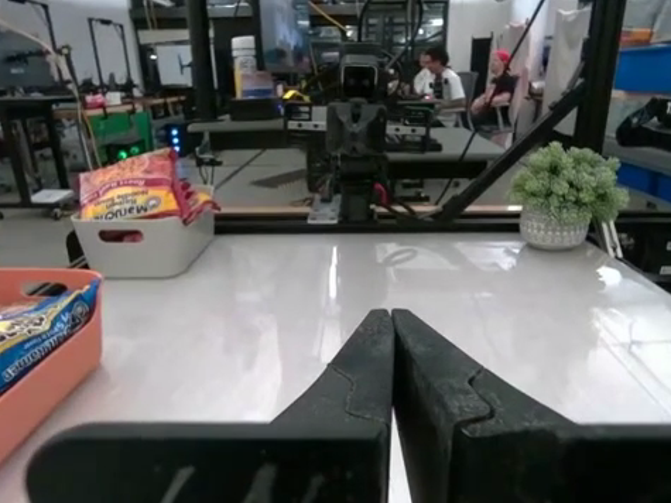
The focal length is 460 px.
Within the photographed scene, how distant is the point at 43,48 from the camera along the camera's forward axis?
147.48 inches

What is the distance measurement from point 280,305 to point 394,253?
0.693 feet

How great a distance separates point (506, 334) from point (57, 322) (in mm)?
390

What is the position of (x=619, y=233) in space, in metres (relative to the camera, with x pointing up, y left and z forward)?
(0.029, -0.460, 0.725)

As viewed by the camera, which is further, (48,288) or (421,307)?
(421,307)

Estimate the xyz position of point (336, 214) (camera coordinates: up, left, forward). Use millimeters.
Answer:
(63, -3, 776)

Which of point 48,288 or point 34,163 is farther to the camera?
point 34,163

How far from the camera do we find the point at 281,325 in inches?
18.49

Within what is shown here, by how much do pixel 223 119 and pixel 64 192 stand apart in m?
3.345

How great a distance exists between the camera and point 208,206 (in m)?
0.648

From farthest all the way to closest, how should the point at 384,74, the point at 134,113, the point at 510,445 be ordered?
the point at 134,113, the point at 384,74, the point at 510,445

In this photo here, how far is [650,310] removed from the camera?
47.1cm

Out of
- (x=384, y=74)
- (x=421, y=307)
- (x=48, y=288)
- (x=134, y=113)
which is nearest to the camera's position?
(x=48, y=288)

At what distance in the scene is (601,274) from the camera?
56.1cm

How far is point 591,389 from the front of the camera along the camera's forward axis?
0.356 metres

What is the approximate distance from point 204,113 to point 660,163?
7.642 ft

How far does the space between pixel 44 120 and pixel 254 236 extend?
394.3cm

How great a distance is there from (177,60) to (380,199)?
5.144 metres

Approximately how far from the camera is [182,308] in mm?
511

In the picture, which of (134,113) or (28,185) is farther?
(134,113)

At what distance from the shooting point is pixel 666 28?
2.641 m

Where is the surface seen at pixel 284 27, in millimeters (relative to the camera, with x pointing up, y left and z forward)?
(554, 126, 1138)

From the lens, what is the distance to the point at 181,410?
1.154ft
